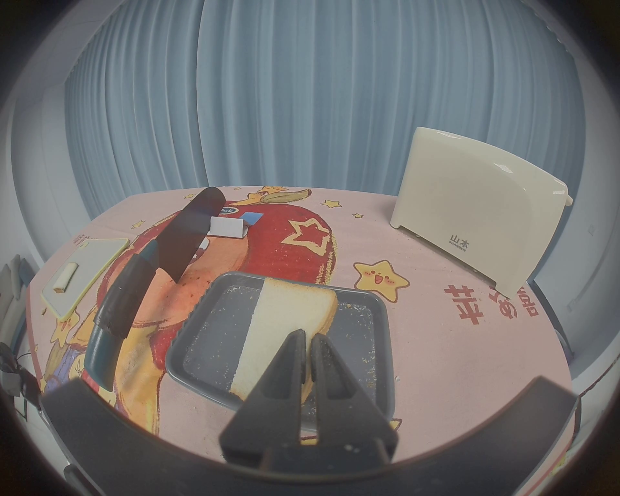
- How far away from the viewer does the dark knife @ (154, 258) sit (mm)? Roughly is fine.
- It's 112 millimeters away.
- How far away from the viewer does the grey plate @ (207, 349) sit (mm)? Roughly is fine.
- It's 102 millimeters away.
- How far away from the viewer does the spot at pixel (261, 103) sit (mm)? Roughly is fine.
- It's 675 millimeters away.
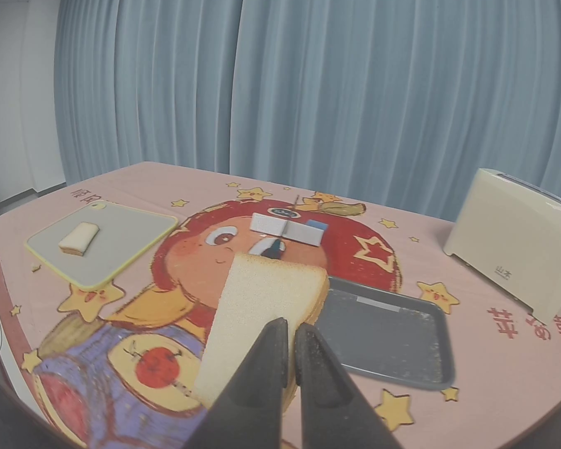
- How far away from the viewer does the dark grey tray @ (394, 338) sit (mm)? Roughly is fine.
- It's 184 millimeters away.
- How far away from the viewer does the spot at pixel (299, 177) sit (mm)? Roughly is fine.
- It's 1093 millimeters away.
- How far away from the viewer does the spot at pixel (170, 311) sit (mm)? Roughly is fine.
- It's 206 millimeters away.
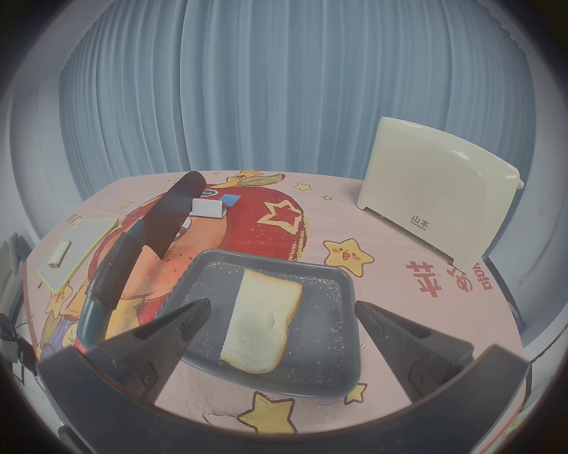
- How far away from the viewer does the dark grey plate @ (332, 366) sit (mm)? Roughly is fine.
- It's 81 millimeters away.
- How far away from the viewer does the spot at pixel (250, 339) sit (mm)? Roughly is fine.
- It's 92 millimeters away.
- How far away from the viewer does the spot at pixel (241, 314) sit (mm)? Roughly is fine.
- It's 107 millimeters away.
